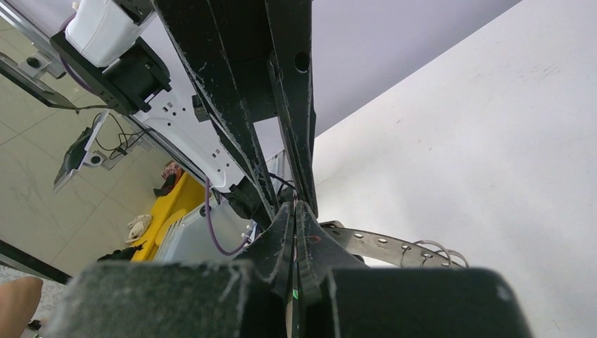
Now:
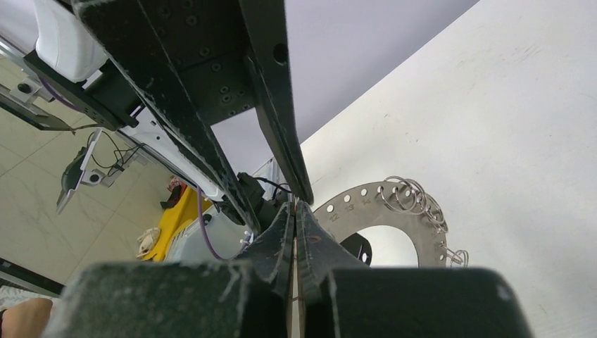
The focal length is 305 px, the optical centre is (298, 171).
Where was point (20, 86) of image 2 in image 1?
[29, 60]
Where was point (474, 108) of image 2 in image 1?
[490, 122]
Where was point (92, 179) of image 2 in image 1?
[93, 161]
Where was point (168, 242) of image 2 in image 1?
[160, 230]
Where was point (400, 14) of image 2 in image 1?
[419, 22]
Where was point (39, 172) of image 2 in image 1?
[33, 148]
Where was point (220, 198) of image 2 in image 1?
[228, 190]
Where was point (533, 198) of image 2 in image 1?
[548, 215]
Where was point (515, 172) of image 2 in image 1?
[531, 188]
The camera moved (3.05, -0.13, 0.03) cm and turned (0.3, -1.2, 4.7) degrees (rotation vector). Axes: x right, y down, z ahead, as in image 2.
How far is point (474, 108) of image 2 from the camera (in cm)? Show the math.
Match in image 1: (490, 122)
Lens distortion: small
With the camera's turn undone = (490, 122) rotated by (-0.3, 1.2, -4.7) degrees = (494, 107)
Shift in x = 494 − 474 = 20 px
Pixels from centre = 494 − 298 = 196 px
Depth = (focal length × move right − pixels from centre × move ahead) ÷ shift = (305 × 3.05 − 196 × 0.03) ÷ 20 = (930.25 − 5.88) ÷ 20 = 924.37 ÷ 20 = 46.2 cm
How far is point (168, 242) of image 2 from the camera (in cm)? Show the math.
Match in image 1: (160, 230)
Lens distortion: small
With the camera's turn undone = (160, 230) rotated by (-0.3, 1.2, -4.7) degrees = (173, 242)
Shift in x = 173 − 168 = 5 px, too small to triangulate
Depth by eye ≈ 254.1 cm
